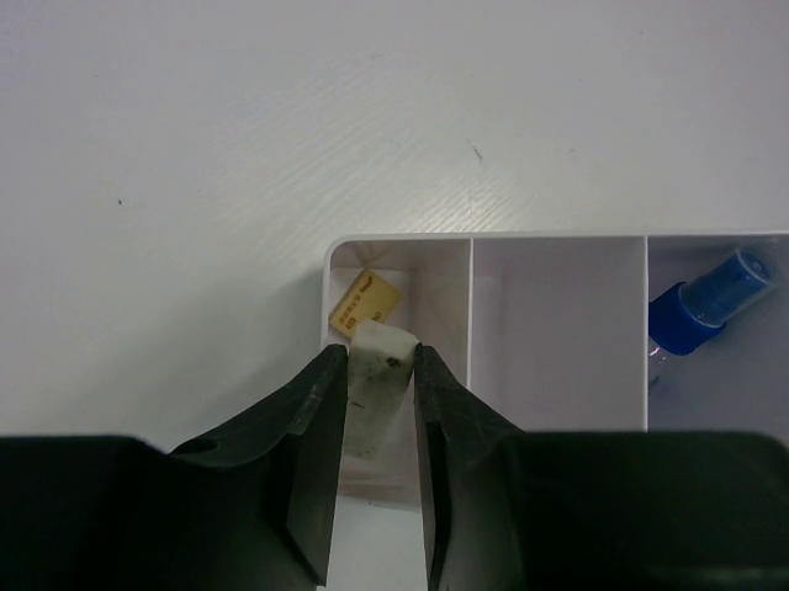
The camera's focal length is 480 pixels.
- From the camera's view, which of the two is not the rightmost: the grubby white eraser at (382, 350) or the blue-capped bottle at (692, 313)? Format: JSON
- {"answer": "the grubby white eraser"}
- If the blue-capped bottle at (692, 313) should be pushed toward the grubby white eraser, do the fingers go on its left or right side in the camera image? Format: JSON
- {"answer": "right"}
